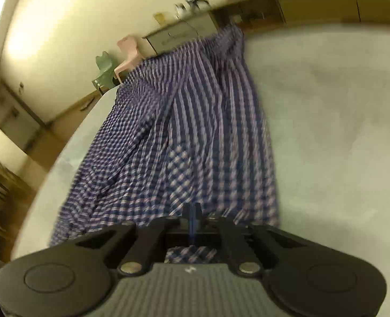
Under 70 mm from the camera, the grey table at (323, 115)? (yes/no) no
Under 86 mm from the camera, the point at (276, 217)? (yes/no) no
Under 1200 mm from the camera, the green chair at (104, 70)? (yes/no) no
Under 990 mm from the camera, the point at (64, 49)? (yes/no) no
